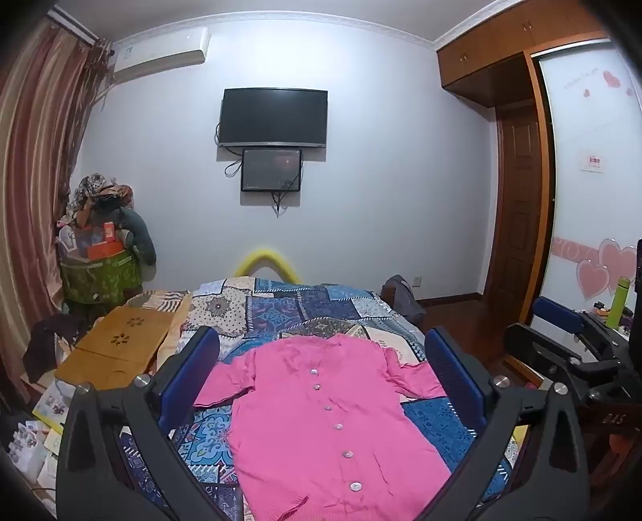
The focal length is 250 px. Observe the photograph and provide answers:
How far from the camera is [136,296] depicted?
97.5 centimetres

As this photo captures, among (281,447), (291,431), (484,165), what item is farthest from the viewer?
(484,165)

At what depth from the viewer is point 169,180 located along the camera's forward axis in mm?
1427

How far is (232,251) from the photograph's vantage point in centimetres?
164.9

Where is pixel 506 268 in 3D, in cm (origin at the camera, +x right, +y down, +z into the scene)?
(170.6, 9.4, 181.6)

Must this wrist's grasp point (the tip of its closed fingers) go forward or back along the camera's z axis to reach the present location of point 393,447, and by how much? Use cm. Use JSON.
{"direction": "forward", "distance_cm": 15.5}

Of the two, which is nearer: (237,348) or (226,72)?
(237,348)

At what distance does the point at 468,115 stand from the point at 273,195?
1935 millimetres

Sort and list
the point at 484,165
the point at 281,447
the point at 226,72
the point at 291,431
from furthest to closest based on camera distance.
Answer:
the point at 484,165
the point at 226,72
the point at 291,431
the point at 281,447

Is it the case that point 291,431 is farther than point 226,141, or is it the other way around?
point 226,141

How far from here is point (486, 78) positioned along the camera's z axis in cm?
118.0

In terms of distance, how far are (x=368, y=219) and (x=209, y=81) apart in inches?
62.45

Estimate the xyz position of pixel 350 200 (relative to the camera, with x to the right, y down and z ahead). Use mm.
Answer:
(201, -411, 1719)

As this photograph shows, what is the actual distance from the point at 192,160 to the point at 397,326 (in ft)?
5.229

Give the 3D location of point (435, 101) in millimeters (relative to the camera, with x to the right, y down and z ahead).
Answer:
(972, -1345, 1637)

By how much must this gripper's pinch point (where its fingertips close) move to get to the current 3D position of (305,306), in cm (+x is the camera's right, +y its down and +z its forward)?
(-6.0, 15.1, 79.6)

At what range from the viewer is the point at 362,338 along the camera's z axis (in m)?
0.640

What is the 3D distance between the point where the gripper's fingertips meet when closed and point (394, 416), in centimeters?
37.3

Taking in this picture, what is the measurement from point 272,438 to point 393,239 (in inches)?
68.69

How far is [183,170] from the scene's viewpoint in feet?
4.713

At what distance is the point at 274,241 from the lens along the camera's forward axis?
169.0 cm

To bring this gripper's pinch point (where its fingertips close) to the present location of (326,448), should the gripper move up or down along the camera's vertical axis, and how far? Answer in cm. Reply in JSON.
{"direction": "down", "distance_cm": 23.7}

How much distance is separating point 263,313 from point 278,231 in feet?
3.046

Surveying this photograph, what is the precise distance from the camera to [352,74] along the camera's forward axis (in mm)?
1471

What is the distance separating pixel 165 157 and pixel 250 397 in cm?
169.9

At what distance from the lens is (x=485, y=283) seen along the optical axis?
210.7 cm
